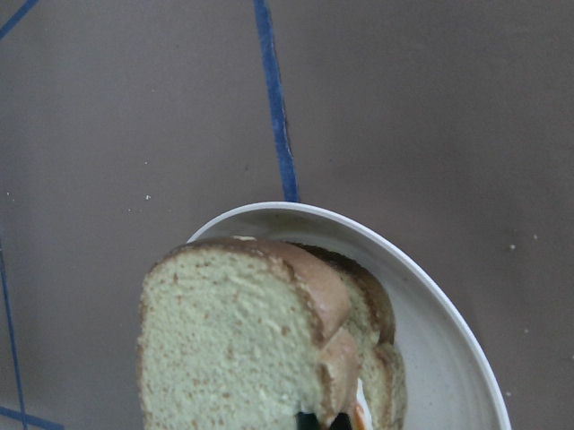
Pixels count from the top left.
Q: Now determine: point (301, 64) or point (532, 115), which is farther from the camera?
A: Probably point (301, 64).
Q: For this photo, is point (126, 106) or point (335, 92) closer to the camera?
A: Point (335, 92), I think.
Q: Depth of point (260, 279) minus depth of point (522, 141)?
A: My estimate is -2.1 cm.
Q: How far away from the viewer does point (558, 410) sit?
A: Close to 16.2 cm.
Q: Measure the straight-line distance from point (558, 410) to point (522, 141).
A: I'd say 10.7 cm.
